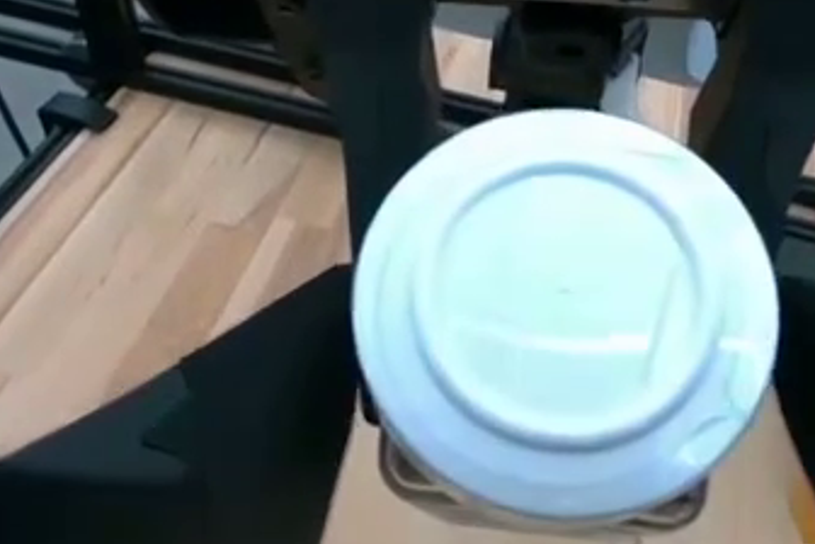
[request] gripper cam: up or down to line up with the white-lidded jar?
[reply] up
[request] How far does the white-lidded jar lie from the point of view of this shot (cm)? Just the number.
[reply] 8
